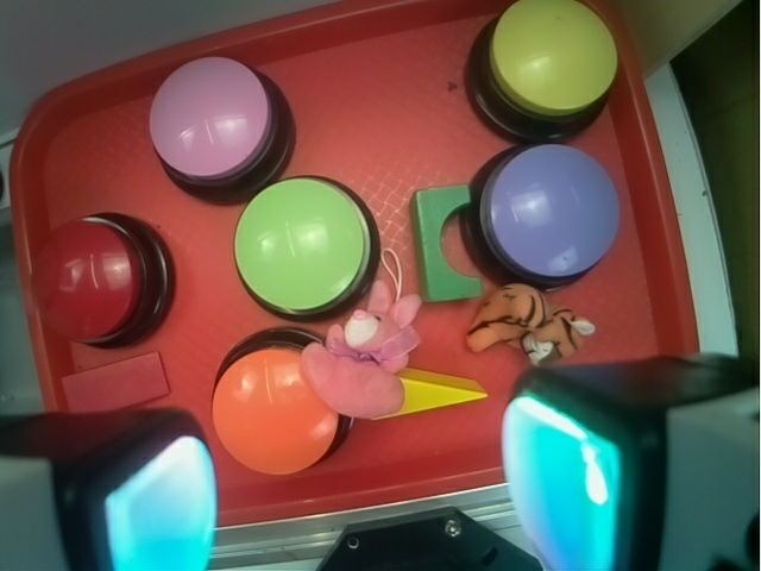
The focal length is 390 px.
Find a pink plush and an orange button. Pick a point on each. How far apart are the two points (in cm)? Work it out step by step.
Pink plush: pixel (352, 371), depth ≈ 18.8 cm
Orange button: pixel (274, 422), depth ≈ 20.4 cm
Offset in the image plane ≈ 5.1 cm
Depth offset = 20.4 - 18.8 = 1.6 cm
Distance = √(offset in the image plane² + depth offset²) = √(5.1² + 1.6²) = 5.3 cm
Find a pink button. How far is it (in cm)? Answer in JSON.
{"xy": [209, 110], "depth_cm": 21.0}
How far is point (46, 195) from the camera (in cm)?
25.0
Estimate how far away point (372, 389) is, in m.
0.182
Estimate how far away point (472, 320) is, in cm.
23.6
